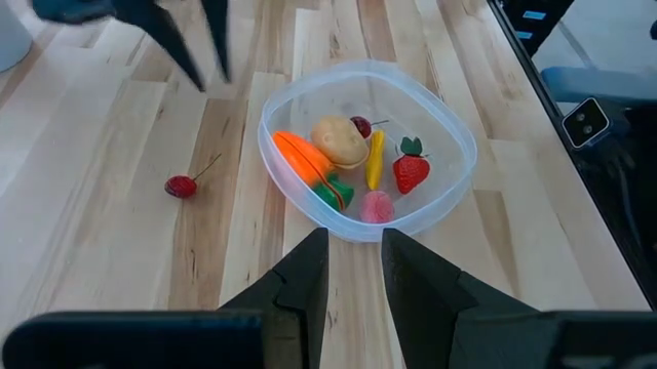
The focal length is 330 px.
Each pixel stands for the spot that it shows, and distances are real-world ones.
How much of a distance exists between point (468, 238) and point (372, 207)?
10.0cm

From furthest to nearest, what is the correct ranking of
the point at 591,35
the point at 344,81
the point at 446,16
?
the point at 591,35
the point at 446,16
the point at 344,81

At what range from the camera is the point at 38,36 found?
0.368 m

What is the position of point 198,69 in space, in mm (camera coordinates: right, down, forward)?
(-149, -134, 372)

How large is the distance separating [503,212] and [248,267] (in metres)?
0.240

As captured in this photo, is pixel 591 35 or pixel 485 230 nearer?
pixel 485 230

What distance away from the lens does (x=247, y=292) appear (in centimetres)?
6.5

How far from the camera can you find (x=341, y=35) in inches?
17.46

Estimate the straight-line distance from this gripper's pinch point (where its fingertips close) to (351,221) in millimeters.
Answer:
150

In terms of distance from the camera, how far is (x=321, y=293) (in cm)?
8.5

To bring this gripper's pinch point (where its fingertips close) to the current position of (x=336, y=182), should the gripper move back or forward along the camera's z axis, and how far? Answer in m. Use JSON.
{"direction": "forward", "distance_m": 0.168}

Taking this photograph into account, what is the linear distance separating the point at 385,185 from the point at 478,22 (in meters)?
0.370

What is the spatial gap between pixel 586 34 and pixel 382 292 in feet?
10.275

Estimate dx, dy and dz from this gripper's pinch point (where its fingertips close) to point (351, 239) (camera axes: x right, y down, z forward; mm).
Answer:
(7, 24, 167)

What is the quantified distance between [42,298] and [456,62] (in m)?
0.494

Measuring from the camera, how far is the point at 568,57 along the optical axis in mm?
2236

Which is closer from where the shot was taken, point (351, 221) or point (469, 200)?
point (351, 221)

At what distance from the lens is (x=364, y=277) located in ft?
0.872

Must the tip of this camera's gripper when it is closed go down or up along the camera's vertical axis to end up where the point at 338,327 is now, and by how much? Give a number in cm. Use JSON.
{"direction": "down", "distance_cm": 8.4}

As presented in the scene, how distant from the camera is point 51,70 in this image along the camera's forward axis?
0.343 meters

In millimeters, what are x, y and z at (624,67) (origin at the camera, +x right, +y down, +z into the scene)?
(2028, -835, 2275)

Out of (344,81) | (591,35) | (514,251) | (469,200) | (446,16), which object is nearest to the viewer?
(514,251)

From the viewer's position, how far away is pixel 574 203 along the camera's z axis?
0.336m

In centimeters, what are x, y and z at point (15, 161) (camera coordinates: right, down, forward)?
(-27.1, -2.3, 28.2)

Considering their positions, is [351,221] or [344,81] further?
[344,81]

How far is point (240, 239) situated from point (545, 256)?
0.886 ft

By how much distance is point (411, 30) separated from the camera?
47.3 cm
